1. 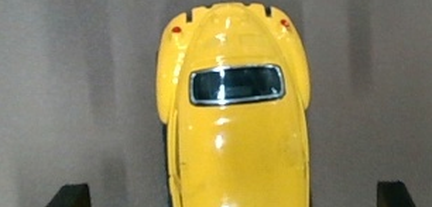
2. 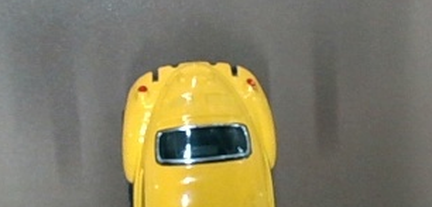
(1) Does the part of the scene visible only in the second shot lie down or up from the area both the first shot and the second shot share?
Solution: up
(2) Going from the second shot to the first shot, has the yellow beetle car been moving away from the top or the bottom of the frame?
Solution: the bottom
